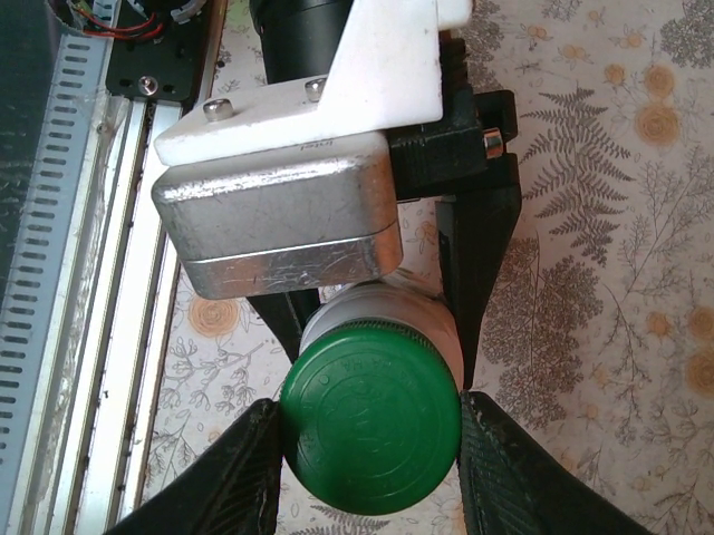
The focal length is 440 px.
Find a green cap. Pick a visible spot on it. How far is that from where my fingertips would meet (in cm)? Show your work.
Where the fingertips would meet: pixel (367, 416), depth ≈ 9.6 cm
Green cap: pixel (370, 409), depth ≈ 8.9 cm
Ahead = object depth − fingertip depth = 8.9 − 9.6 = -0.7 cm
Right of the fingertips ≈ 0.1 cm
Down from the fingertips ≈ -0.4 cm
Total distance = √(ahead² + right² + down²) = √((-0.7)² + 0.1² + (-0.4)²) = 0.8 cm
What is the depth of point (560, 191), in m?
0.37
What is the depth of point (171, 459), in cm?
32.9
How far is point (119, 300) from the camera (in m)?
0.34
